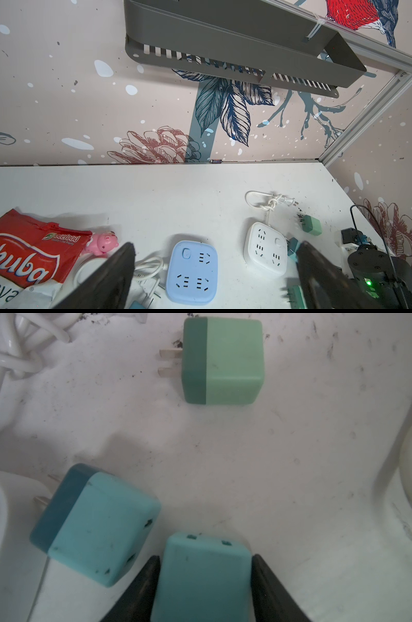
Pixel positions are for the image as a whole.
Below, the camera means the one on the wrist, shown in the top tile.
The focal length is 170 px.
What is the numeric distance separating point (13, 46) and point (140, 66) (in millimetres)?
196

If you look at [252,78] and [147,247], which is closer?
[252,78]

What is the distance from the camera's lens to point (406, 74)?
20.07 inches

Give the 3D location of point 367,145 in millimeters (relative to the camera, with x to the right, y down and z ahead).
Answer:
(624, -34, 635)

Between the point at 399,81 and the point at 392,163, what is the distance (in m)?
0.253

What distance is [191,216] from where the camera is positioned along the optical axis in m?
0.451

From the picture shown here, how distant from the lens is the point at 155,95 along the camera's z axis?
1.390ft

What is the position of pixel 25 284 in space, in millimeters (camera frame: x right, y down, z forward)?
(-276, 188, 288)

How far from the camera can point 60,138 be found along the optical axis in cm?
43.6

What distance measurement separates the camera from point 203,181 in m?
0.534

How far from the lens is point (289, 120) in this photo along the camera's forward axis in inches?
23.09

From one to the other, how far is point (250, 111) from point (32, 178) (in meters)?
0.572

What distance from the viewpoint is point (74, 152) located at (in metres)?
0.470

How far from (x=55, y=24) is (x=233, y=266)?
0.548m

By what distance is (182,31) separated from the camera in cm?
19.4

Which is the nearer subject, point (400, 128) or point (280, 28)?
point (280, 28)

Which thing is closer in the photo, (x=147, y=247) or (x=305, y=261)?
(x=305, y=261)
